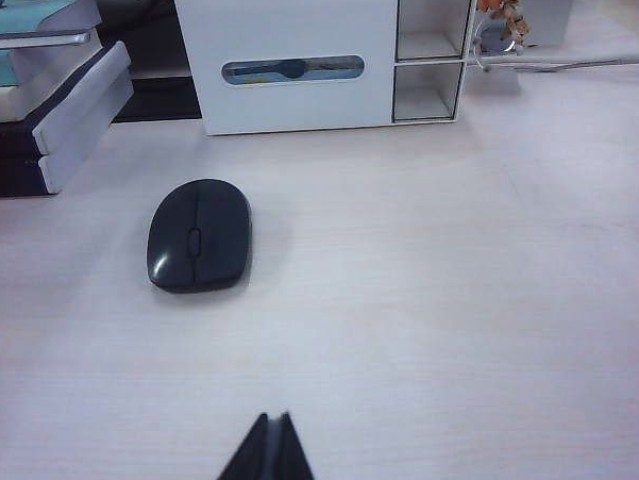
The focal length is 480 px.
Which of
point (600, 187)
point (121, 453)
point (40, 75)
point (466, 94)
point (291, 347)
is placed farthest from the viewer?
point (466, 94)

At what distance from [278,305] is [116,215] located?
158 millimetres

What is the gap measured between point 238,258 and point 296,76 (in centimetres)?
19.8

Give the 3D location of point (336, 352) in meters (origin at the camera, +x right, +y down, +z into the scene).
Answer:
(0.009, 0.058, 0.250)

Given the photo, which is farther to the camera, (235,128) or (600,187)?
(235,128)

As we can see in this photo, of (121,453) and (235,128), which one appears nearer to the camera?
(121,453)

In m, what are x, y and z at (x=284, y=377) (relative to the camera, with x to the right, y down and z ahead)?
(-0.017, 0.068, 0.240)

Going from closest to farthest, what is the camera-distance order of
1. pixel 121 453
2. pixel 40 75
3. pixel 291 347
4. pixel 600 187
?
pixel 121 453
pixel 291 347
pixel 600 187
pixel 40 75

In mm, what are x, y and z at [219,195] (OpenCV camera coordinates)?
(-67, -30, 321)

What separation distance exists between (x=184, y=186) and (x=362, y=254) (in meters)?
0.131

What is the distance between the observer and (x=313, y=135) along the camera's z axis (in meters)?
0.437

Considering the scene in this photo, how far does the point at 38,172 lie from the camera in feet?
1.230

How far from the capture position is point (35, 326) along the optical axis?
0.905ft

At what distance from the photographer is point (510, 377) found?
23.4 cm

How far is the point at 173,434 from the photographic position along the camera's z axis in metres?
0.220

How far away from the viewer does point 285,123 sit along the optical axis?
434 mm

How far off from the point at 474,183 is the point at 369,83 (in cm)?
12.6

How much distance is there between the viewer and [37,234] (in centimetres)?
34.4

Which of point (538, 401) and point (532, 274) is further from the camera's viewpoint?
point (532, 274)

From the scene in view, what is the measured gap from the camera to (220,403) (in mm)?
231

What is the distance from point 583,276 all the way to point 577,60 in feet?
1.179

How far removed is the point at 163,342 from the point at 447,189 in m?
0.224

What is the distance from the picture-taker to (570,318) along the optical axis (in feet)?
0.851
